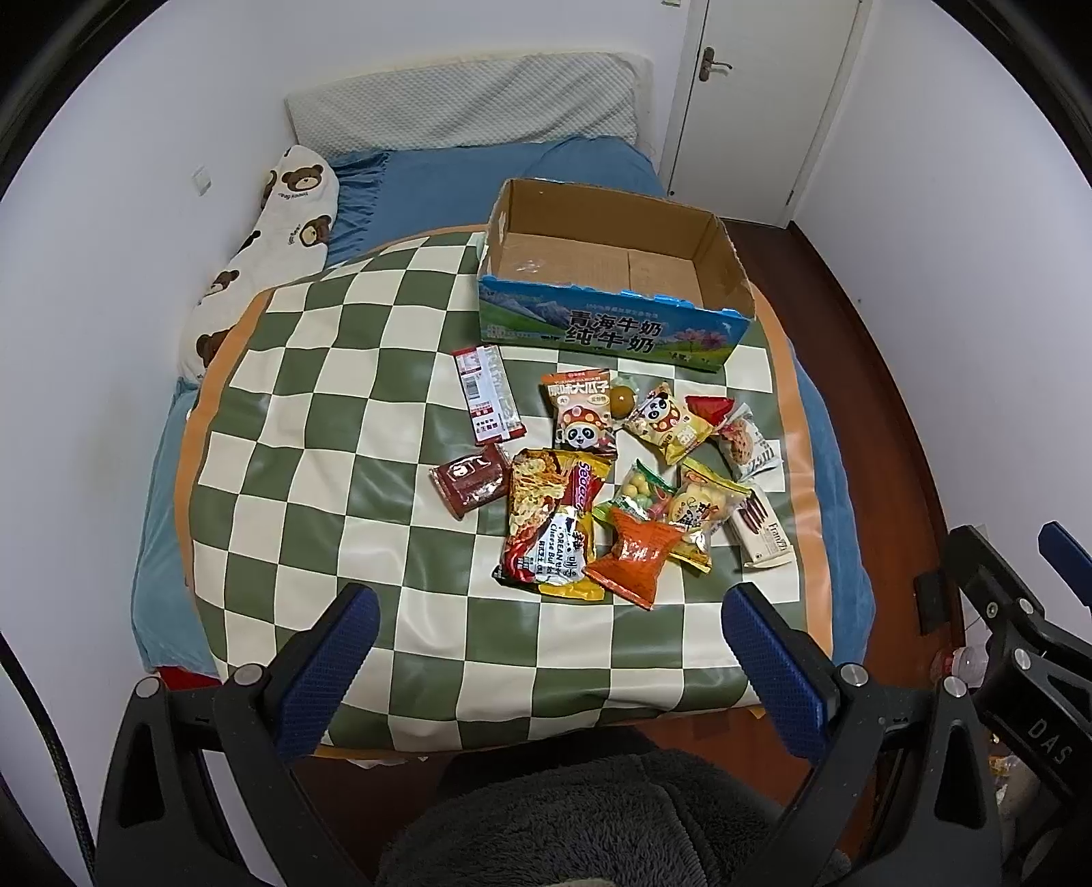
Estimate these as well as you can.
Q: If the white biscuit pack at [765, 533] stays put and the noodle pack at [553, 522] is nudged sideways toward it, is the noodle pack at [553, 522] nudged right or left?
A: right
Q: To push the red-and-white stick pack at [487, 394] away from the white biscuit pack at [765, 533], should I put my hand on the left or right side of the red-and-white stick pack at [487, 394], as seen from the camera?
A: right
